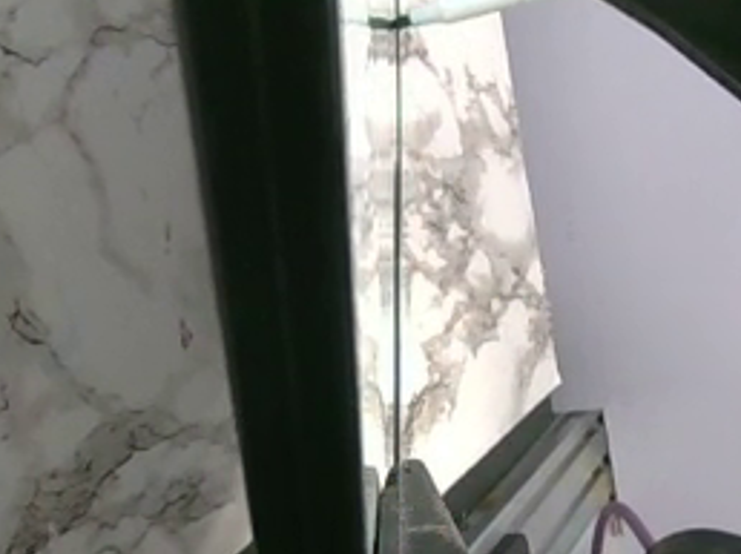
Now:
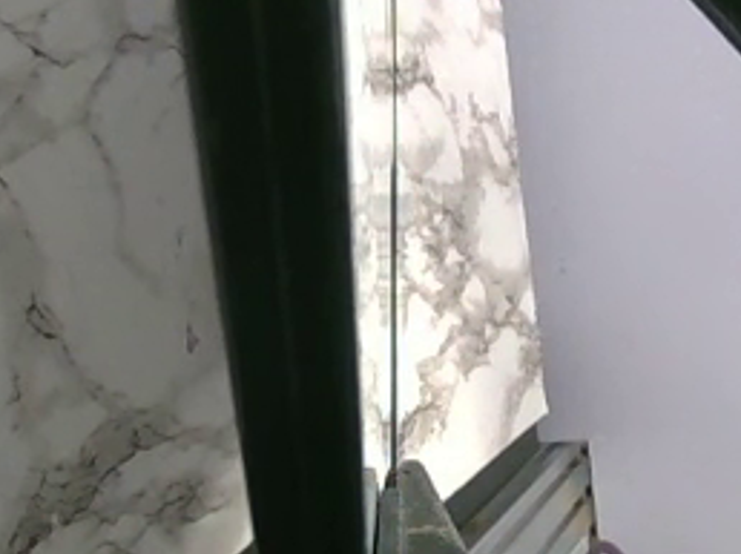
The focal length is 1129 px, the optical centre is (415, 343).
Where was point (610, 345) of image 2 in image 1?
[621, 312]
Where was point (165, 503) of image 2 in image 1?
[166, 503]
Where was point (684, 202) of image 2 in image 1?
[690, 163]
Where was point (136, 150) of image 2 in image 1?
[117, 145]
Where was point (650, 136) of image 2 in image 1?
[652, 97]
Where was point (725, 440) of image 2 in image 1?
out of view
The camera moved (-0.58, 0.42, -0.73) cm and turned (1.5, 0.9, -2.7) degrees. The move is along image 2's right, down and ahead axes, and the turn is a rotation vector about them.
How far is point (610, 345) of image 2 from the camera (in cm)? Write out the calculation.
Match in image 1: (621, 312)
Lens distortion: small
Corrected for the turn = (621, 312) rotated by (-1.5, -0.9, 2.7) degrees = (603, 351)
Parallax in x = 603 - 610 = -7 px, too small to triangulate
Depth by eye ≈ 76.6 cm
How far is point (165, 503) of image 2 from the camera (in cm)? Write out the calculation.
Match in image 1: (166, 503)
Lens distortion: small
Corrected for the turn = (166, 503) rotated by (-1.5, -0.9, 2.7) degrees = (138, 521)
Parallax in x = 138 - 165 = -27 px
Pixels from centre = 138 - 415 = -277 px
Depth = (focal length · move right - pixels from centre · move ahead) / parallax = (1129 · (-0.58) - (-277) · (-0.73)) / (-27) = (-654.82 - 202.21) / (-27) = -857.03 / (-27) = 31.7 cm
